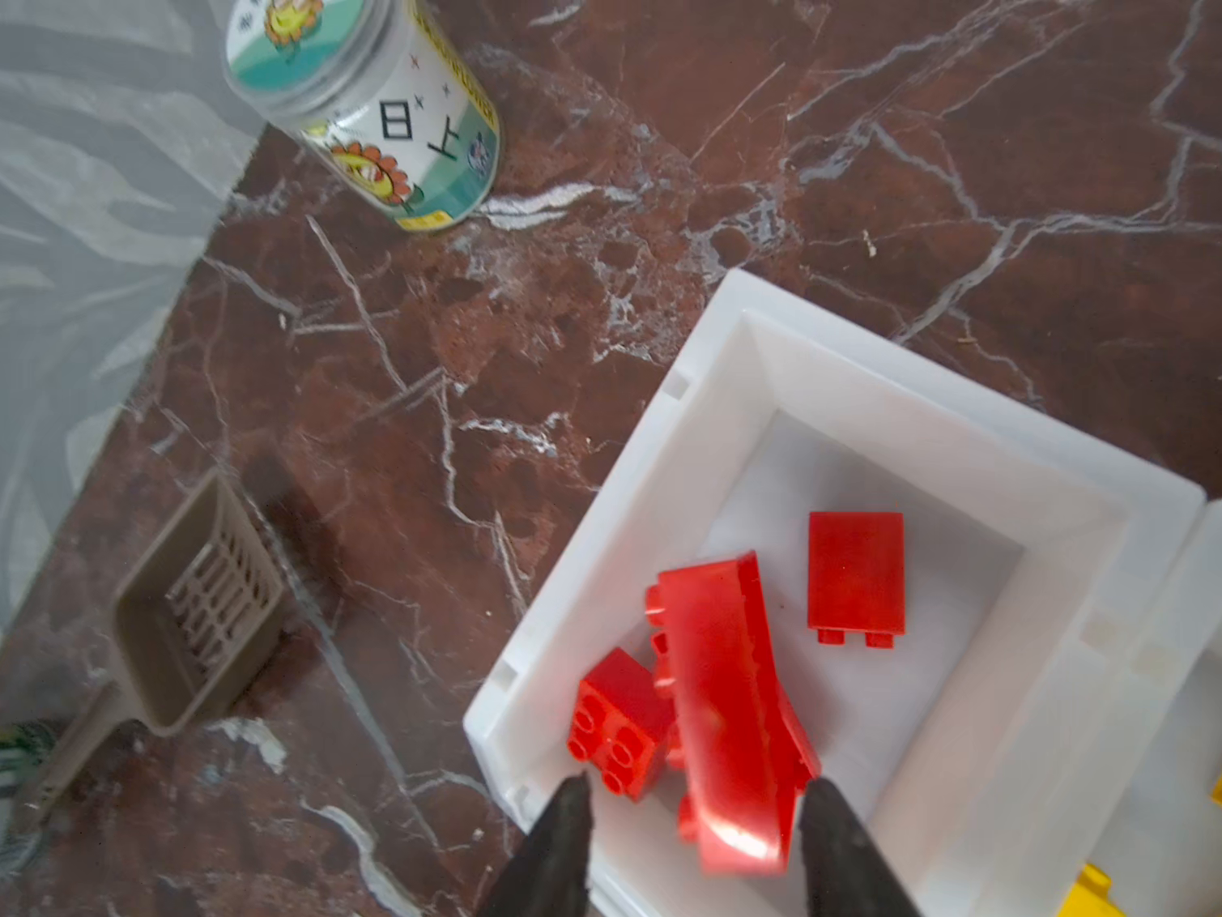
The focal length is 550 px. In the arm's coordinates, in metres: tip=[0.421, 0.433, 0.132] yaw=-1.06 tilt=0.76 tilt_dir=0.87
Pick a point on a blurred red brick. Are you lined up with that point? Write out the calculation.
Blurred red brick: pixel (731, 716)
Going straight down, the gripper lands at: (752, 737)
Gap right in the image ≈ -0.006 m
Gap up in the image ≈ 0.005 m
Image right, in the arm's axes = (cos(yaw), sin(yaw)) = (cos(-1.06), sin(-1.06)) = (0.489, -0.872)
Image up, in the arm's axes = (-sin(yaw), cos(yaw)) = (0.872, 0.489)
Move = gap right · image right + gap up · image up = -0.006 · (0.489, -0.872) + 0.005 · (0.872, 0.489) = (0.001, 0.008) m
New position = tip + move = (0.421, 0.433) + (0.001, 0.008) = (0.422, 0.441) m
Length of the move = √(0.001² + 0.008²) = 0.008 m
Lined up (within 0.02 m)? 0.008 < 0.02, so yes
